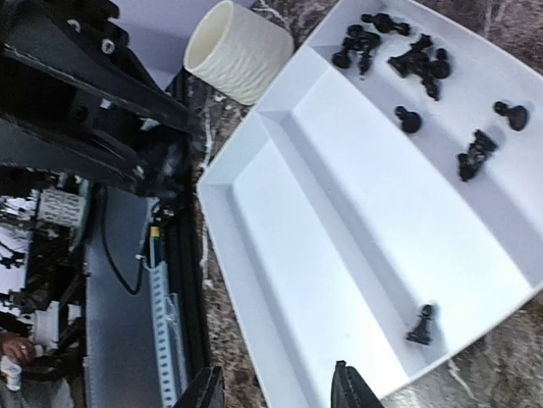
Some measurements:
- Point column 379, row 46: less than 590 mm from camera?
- yep
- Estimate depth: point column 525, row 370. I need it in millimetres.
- 139 mm
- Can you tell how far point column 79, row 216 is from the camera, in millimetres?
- 792 mm
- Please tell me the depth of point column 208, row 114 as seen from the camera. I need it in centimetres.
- 47.0 cm
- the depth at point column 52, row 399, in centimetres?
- 75.2 cm
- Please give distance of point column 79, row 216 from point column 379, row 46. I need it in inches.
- 31.3 in
